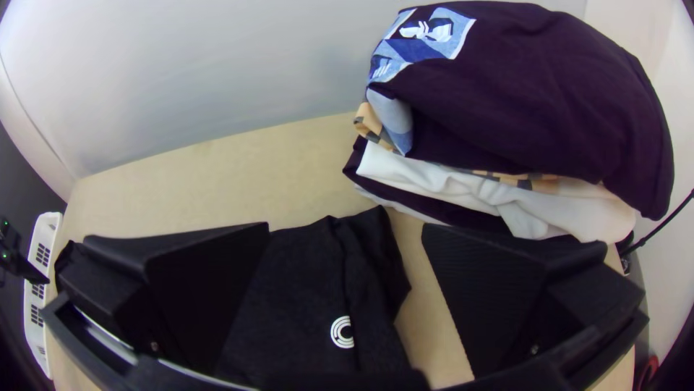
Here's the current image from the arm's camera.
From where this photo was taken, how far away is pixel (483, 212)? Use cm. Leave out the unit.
20
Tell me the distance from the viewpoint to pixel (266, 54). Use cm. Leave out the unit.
42
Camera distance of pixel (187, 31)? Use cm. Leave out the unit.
34
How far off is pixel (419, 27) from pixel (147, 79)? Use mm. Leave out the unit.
552
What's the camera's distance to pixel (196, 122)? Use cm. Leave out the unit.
51
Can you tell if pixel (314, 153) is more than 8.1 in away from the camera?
Yes
